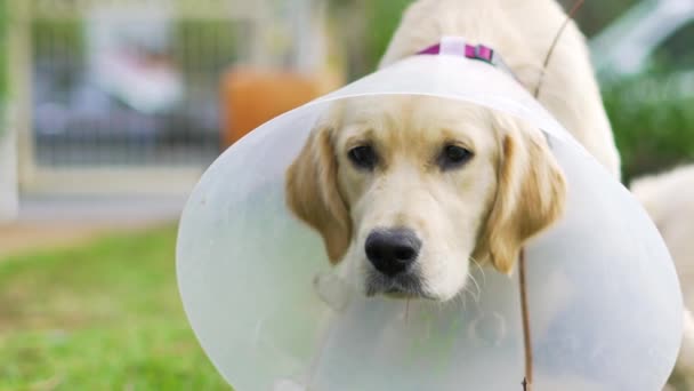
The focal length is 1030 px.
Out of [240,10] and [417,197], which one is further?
[240,10]

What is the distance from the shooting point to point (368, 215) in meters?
2.87

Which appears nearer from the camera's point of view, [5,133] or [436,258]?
[436,258]

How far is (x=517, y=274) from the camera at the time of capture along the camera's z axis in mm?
3256

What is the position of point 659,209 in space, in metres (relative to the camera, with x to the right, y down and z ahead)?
(1.33, 0.06, 4.38)

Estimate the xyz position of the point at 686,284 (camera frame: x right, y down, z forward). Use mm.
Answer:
(1299, 339, 3945)

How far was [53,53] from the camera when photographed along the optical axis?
582 inches

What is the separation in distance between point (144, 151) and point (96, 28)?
6.28 ft

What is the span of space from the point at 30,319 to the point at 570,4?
30.4 feet

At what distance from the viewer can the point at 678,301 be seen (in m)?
2.88

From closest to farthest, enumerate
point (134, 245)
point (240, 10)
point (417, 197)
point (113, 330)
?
point (417, 197)
point (113, 330)
point (134, 245)
point (240, 10)

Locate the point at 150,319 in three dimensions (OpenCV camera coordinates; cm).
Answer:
(-132, 83, 691)

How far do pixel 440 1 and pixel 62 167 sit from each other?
1216 cm

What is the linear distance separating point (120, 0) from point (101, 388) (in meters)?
11.4

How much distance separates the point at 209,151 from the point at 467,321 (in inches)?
492

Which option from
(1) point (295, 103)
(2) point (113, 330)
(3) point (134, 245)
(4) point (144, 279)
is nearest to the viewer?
(2) point (113, 330)

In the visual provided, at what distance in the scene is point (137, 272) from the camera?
913 centimetres

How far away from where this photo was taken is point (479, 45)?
11.0ft

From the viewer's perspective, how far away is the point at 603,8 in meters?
18.1

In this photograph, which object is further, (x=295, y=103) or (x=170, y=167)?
(x=170, y=167)

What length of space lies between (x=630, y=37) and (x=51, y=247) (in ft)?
20.7

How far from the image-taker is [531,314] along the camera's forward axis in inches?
127

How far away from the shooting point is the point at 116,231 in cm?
1175
